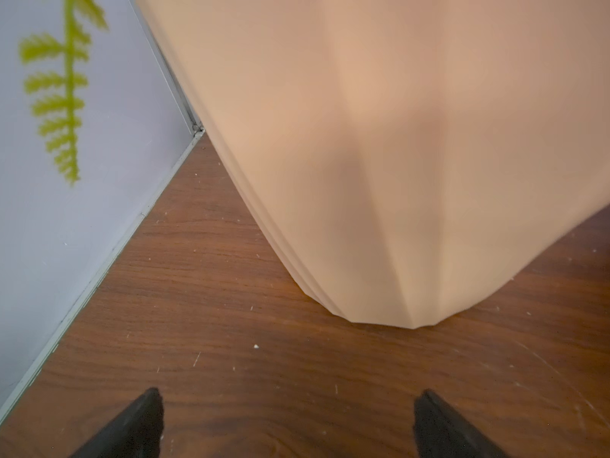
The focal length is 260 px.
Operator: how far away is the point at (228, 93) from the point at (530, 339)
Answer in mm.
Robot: That's roughly 192 mm.
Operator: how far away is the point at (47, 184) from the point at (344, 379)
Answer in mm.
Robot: That's roughly 318 mm.
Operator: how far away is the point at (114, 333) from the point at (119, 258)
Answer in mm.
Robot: That's roughly 78 mm.
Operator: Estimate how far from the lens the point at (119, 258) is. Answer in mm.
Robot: The depth is 237 mm.
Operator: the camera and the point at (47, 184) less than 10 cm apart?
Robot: No
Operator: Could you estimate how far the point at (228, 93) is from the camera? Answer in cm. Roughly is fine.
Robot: 6 cm.
